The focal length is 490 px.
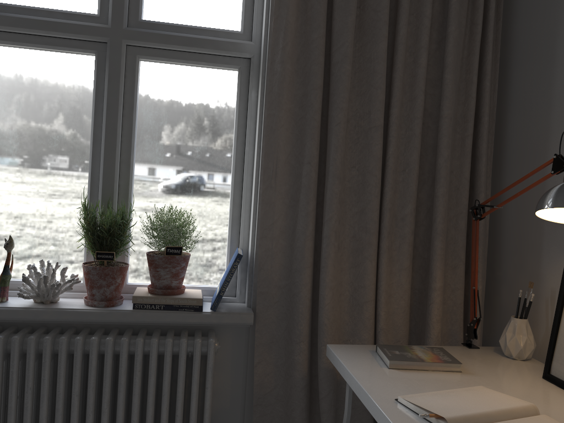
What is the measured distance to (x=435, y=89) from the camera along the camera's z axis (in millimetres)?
1808

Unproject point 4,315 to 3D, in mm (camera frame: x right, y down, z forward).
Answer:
(-892, 340, 1572)

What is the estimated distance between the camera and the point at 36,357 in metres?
1.57

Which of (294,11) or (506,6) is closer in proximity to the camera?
(294,11)

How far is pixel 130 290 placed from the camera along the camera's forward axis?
5.95 ft

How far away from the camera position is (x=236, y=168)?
6.11 ft

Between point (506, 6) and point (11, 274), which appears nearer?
point (11, 274)

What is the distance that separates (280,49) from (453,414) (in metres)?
1.23

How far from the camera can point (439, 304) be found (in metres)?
1.69

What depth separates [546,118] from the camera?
1596 millimetres

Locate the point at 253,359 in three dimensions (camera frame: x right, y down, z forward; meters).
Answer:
(-0.11, 0.55, 1.78)

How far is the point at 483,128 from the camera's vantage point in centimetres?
177

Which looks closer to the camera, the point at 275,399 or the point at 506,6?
the point at 275,399

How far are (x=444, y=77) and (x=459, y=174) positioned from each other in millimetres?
353

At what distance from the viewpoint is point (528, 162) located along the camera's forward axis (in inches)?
65.8

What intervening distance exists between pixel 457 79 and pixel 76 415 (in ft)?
5.70

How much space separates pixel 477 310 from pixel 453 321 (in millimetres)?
94

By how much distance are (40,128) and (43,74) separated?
195mm

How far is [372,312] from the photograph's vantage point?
5.59 feet

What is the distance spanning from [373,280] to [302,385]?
0.44 meters

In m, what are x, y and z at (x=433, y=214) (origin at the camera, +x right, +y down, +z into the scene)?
(0.54, 0.02, 1.73)
